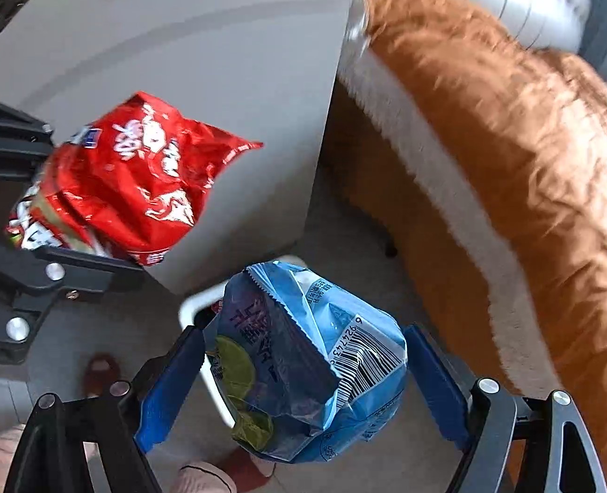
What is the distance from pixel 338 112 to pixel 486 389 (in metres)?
0.58

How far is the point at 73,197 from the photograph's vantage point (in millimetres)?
85

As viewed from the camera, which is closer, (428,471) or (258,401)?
(258,401)

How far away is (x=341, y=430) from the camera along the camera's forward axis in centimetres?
7.9

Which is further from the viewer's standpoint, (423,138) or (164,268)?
(164,268)

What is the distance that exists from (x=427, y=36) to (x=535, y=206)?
357mm

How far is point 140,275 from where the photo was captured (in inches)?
4.53

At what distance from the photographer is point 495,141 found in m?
0.31

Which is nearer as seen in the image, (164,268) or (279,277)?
(279,277)

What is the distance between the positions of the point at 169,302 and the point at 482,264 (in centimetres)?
69.7

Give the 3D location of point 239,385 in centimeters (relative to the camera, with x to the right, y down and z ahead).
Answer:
(-2.5, 5.3, 9.9)

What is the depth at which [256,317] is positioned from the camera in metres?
0.11

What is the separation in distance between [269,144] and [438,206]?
27.4 cm

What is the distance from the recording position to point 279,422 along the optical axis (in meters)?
0.09

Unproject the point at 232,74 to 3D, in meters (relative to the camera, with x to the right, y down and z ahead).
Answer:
(-0.067, -0.163, 0.231)

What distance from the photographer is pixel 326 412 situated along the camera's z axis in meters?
0.07

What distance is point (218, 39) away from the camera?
0.618ft

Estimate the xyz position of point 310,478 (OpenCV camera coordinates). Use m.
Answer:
(0.018, 0.558, 0.525)

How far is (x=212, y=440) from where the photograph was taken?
1.800 ft

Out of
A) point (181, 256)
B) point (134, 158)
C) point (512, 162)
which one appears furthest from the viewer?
point (181, 256)

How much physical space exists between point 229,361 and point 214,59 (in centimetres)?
23.9

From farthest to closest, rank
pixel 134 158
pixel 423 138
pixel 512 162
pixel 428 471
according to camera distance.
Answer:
pixel 428 471 > pixel 423 138 > pixel 512 162 > pixel 134 158

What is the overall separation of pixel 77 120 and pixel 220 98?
0.14m
